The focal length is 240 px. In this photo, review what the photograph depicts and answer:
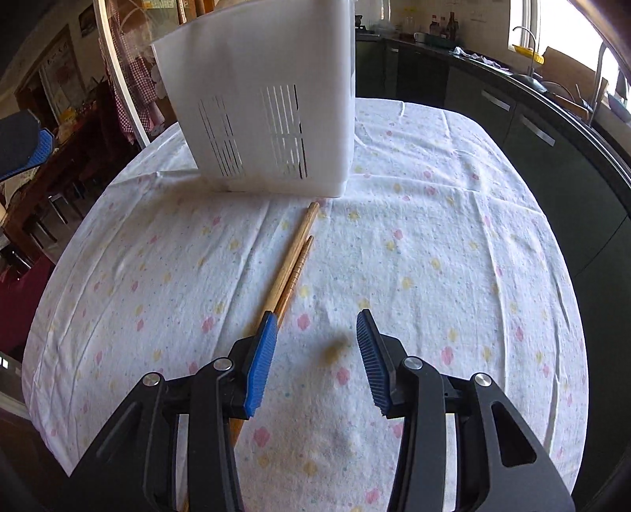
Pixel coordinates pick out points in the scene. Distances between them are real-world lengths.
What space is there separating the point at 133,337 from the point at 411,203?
240 millimetres

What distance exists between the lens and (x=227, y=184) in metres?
0.205

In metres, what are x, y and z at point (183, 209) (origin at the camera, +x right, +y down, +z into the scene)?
(-0.124, -0.049, 0.207)

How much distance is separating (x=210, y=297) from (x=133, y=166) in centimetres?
31.9

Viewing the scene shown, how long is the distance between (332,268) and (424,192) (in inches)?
4.44

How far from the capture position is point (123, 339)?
13.4 centimetres

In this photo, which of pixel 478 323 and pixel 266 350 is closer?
pixel 266 350

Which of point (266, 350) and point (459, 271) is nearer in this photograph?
point (266, 350)

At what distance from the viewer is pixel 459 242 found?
15.9cm

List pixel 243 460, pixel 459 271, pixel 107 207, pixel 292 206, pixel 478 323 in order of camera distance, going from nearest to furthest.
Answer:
pixel 243 460 < pixel 478 323 < pixel 459 271 < pixel 292 206 < pixel 107 207

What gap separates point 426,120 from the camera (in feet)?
0.947

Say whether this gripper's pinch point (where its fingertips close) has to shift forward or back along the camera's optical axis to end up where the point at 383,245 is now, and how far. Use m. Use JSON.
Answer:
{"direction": "forward", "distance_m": 0.034}

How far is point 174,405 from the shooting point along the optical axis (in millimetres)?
62

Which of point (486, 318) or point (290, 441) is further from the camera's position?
point (486, 318)

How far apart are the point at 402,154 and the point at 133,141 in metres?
1.574

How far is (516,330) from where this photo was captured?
0.377 ft

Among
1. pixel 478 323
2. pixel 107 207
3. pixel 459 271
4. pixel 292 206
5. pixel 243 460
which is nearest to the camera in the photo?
pixel 243 460

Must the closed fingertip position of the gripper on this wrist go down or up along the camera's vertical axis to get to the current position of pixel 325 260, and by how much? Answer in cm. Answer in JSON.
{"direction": "up", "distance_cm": 3.6}

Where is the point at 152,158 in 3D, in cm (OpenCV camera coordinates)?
(-25.5, -16.2, 29.8)

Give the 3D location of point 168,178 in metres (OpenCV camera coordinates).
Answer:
(-0.175, -0.099, 0.246)

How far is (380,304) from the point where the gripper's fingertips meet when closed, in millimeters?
41

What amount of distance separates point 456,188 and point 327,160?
0.128 meters

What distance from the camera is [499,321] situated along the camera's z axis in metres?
0.121

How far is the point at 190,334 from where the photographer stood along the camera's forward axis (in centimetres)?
13.6

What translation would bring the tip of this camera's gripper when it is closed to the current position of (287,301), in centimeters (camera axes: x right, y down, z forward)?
(-1.7, -1.2, 1.4)

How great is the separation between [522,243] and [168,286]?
29.2 cm

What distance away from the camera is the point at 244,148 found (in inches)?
6.54
